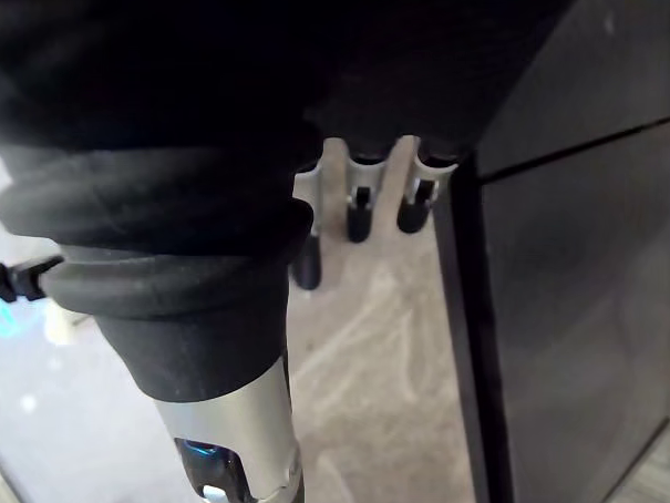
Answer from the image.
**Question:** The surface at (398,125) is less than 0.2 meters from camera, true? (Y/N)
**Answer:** Y

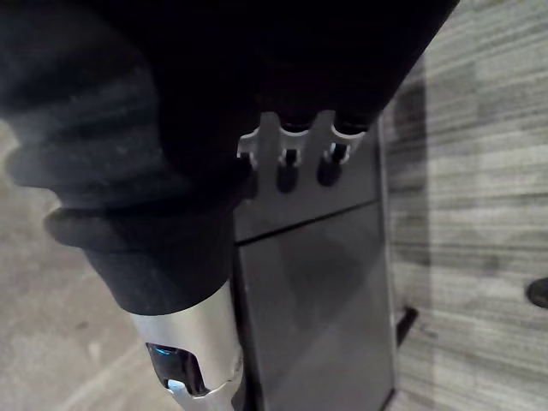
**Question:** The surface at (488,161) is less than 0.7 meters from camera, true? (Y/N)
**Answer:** Y

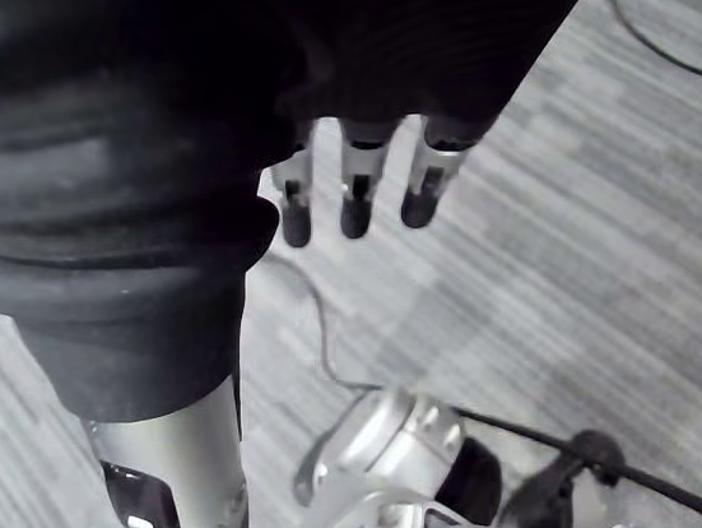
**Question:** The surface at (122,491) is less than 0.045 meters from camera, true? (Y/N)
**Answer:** N

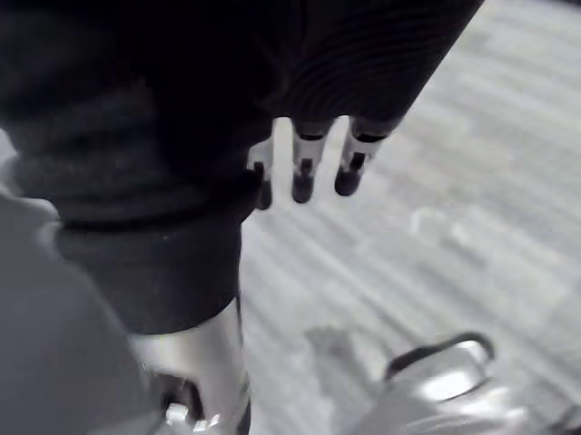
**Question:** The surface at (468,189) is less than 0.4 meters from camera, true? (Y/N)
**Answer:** N

